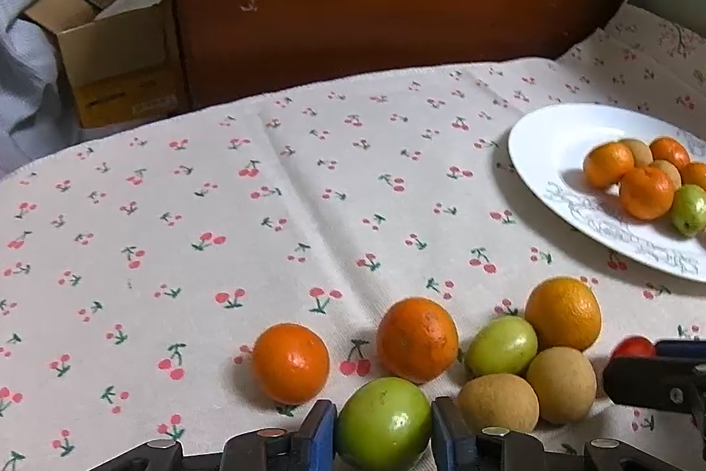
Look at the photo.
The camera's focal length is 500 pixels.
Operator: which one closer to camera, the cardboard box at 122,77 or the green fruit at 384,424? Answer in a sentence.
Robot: The cardboard box at 122,77 and the green fruit at 384,424 differ in depth, and the closer of them is the green fruit.
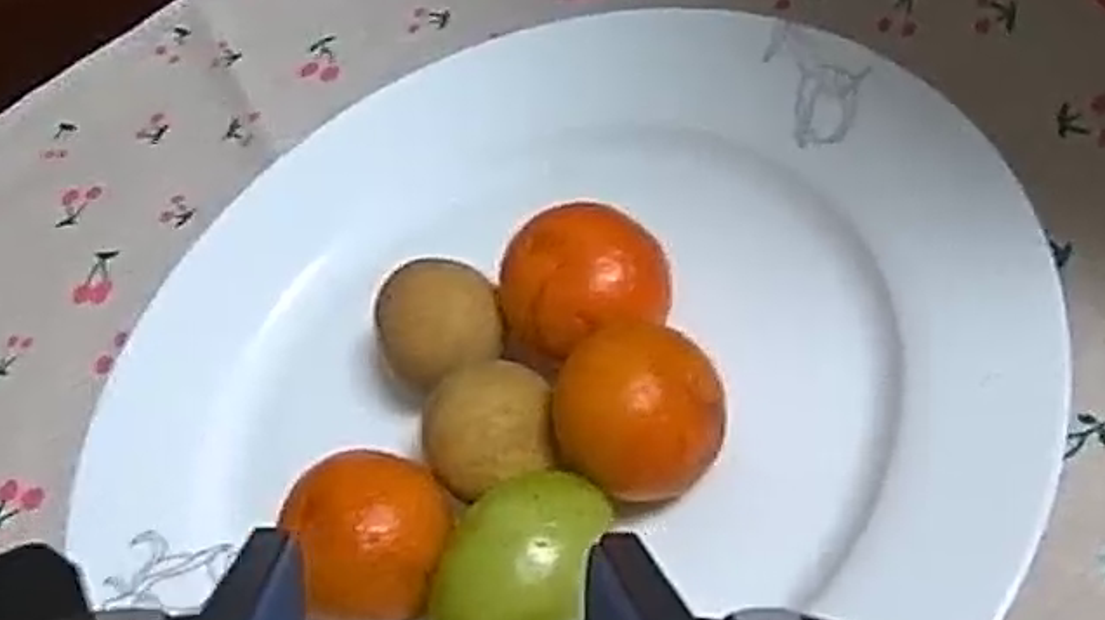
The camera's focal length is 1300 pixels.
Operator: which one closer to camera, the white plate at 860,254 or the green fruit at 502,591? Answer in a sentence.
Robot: The white plate at 860,254 and the green fruit at 502,591 differ in depth, and the closer of them is the green fruit.
